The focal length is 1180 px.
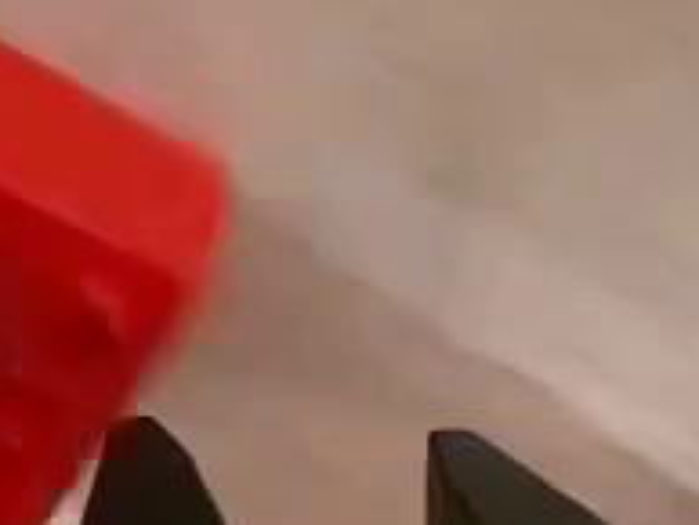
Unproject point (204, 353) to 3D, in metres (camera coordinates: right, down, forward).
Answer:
(-0.015, 0.009, 0.119)

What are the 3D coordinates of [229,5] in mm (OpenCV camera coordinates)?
(-10, -21, 98)

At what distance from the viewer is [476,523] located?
0.087m

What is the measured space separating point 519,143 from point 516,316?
20 mm

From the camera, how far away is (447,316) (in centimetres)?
11.7

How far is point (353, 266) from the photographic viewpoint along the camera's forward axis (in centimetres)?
11.4

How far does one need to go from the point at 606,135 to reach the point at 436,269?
2.1 centimetres

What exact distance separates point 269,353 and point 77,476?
25 mm

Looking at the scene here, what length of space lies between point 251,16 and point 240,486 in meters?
0.056

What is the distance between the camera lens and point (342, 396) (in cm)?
12.3

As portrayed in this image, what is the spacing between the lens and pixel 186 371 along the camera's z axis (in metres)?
0.121

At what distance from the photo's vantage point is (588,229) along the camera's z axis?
0.112 meters

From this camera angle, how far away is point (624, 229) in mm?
112

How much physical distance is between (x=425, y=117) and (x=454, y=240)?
1.3 centimetres

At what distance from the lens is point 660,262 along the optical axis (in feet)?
0.373

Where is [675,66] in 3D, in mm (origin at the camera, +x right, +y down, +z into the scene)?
(28, -17, 102)

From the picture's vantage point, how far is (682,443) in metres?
0.127

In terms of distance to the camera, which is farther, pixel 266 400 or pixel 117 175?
pixel 266 400

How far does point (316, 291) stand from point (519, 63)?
30mm
